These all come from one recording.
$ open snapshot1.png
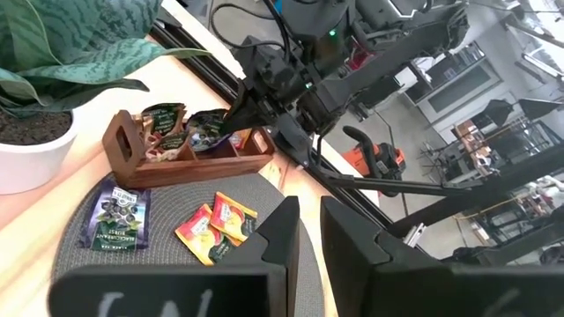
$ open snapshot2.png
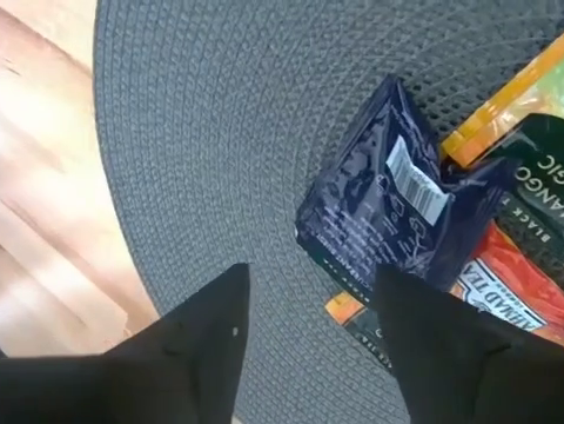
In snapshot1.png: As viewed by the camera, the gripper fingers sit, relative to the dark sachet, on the right.
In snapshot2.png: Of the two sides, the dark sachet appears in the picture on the right.
